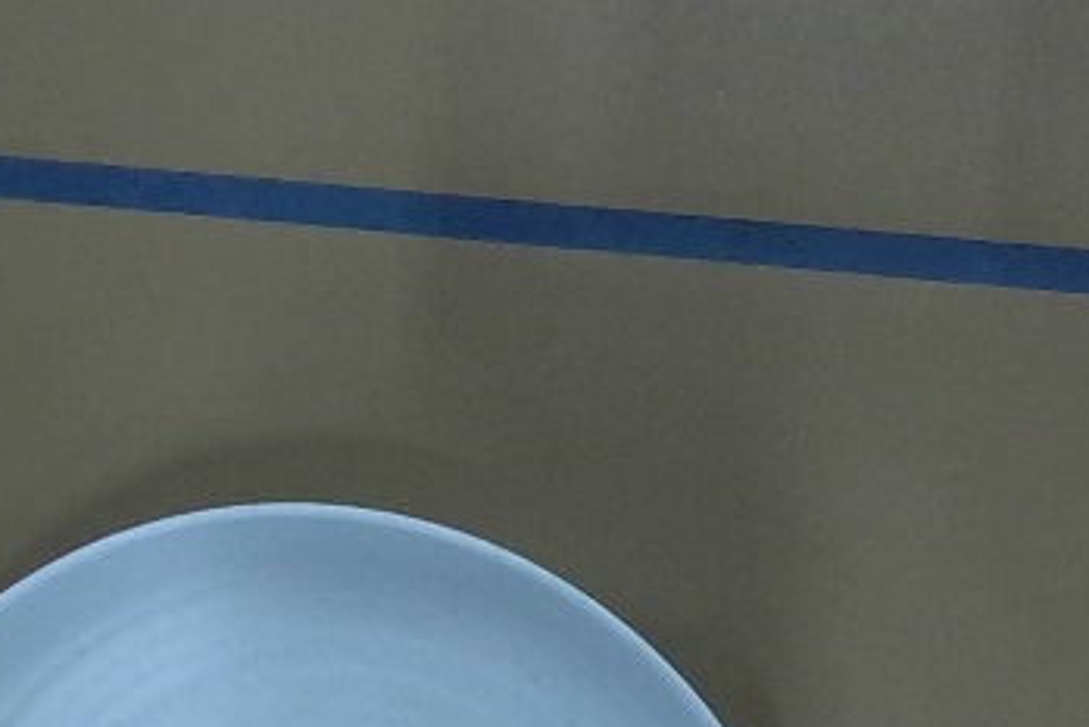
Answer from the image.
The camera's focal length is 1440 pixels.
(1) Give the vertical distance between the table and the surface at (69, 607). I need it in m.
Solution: Its height is 0.020 meters.
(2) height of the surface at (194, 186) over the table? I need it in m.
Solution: Its height is 0.000 meters.
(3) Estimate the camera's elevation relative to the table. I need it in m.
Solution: It's 0.334 meters up.
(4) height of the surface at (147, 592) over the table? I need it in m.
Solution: It's 0.017 meters up.
